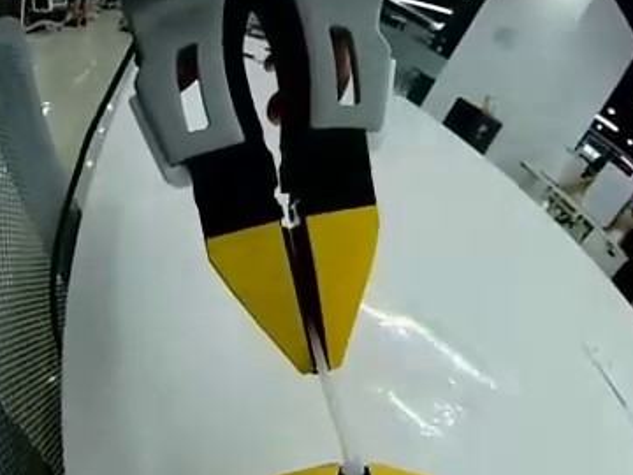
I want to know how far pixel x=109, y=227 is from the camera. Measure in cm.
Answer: about 23.4 cm
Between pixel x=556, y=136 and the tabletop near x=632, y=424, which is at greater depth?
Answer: pixel x=556, y=136
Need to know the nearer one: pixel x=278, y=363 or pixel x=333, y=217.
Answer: pixel x=333, y=217
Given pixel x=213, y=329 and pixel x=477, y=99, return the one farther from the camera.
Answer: pixel x=477, y=99
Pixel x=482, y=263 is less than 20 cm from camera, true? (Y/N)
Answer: N
